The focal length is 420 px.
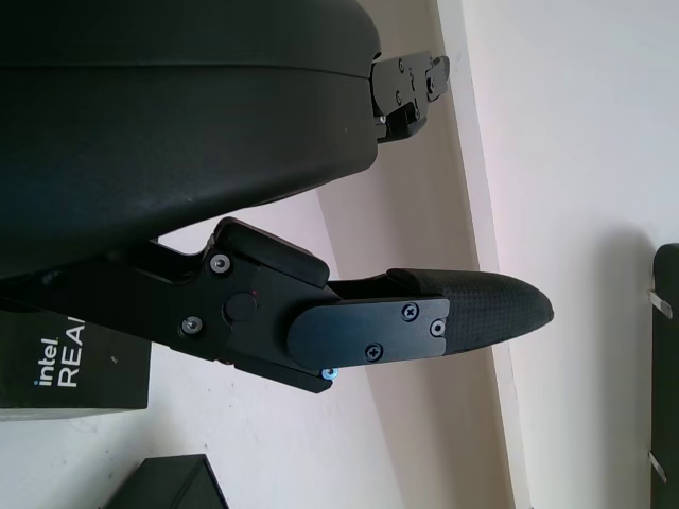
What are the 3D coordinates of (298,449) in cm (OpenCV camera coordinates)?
(-3.3, 16.5, 34.4)

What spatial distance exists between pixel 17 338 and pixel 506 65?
0.456 m

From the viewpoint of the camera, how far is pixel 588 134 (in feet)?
1.443

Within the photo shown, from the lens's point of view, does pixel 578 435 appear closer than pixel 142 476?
No

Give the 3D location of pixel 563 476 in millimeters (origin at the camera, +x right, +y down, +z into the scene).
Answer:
(318, 319, 582)

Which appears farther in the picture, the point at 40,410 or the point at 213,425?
the point at 213,425

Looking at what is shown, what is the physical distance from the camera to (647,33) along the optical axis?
41.0 centimetres

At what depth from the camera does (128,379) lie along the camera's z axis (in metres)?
0.161

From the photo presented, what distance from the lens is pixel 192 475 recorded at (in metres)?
0.184

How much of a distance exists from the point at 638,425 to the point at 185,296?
0.681m

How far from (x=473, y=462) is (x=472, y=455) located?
0.014 m

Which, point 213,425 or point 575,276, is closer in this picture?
point 213,425

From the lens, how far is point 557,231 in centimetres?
47.4

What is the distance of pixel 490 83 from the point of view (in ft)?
1.403

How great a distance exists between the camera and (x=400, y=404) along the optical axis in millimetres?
543

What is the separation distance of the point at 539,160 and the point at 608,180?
0.268 ft

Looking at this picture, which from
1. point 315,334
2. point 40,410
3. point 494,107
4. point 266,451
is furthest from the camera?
point 494,107

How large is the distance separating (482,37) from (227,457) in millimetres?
434

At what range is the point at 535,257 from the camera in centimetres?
48.4

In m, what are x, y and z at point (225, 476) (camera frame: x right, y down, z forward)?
(-0.071, 0.141, 0.258)

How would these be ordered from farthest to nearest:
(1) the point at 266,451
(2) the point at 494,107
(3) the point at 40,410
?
1. (2) the point at 494,107
2. (1) the point at 266,451
3. (3) the point at 40,410

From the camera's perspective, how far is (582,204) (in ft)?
1.519

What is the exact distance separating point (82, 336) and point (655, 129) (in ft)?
1.772
